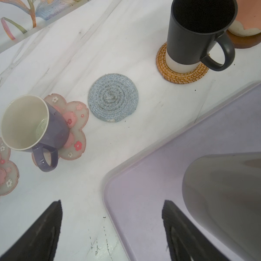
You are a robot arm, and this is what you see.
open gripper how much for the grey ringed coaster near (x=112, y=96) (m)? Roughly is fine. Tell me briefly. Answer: About 0.11 metres, judging by the image.
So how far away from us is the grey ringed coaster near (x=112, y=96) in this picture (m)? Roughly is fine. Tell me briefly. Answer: Around 0.31 metres.
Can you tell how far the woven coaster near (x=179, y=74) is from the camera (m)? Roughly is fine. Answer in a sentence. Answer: It's about 0.30 metres away.
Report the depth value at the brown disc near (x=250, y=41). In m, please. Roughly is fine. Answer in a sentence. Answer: It's about 0.29 metres away.
